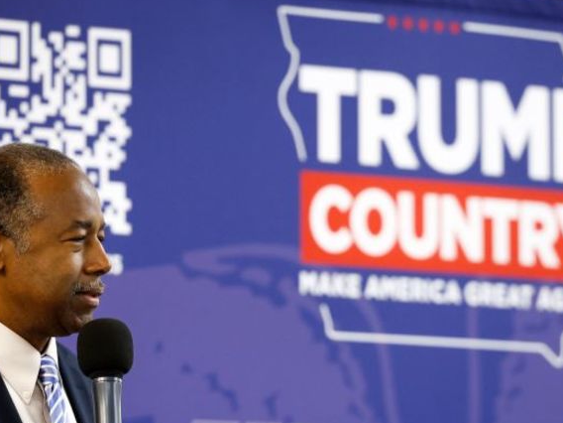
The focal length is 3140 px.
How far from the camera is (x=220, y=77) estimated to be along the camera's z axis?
8.88 meters

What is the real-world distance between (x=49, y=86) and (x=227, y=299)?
0.77 metres

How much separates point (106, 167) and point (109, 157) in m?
0.03

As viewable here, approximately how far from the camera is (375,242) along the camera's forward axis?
29.8ft

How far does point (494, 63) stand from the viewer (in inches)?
375

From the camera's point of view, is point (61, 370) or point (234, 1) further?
point (234, 1)

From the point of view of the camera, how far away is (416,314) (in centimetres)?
908

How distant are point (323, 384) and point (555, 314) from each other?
935 mm

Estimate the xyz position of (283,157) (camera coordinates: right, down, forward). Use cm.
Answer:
(1, -15, 894)

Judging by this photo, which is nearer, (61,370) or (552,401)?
(61,370)

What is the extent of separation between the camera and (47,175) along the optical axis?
15.8ft

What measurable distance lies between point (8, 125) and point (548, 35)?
6.78 feet

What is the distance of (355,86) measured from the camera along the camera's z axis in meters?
9.17

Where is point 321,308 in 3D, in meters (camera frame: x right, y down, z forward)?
(0.11, 0.27, 8.87)

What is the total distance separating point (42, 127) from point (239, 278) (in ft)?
2.38

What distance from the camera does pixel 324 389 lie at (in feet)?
28.8

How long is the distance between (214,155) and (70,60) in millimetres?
520

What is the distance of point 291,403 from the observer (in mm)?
8686

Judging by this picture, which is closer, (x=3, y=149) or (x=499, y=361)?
(x=3, y=149)

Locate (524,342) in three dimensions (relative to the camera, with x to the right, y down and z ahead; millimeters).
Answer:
(717, 384, 9265)

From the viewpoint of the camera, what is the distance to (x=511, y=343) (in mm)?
9233
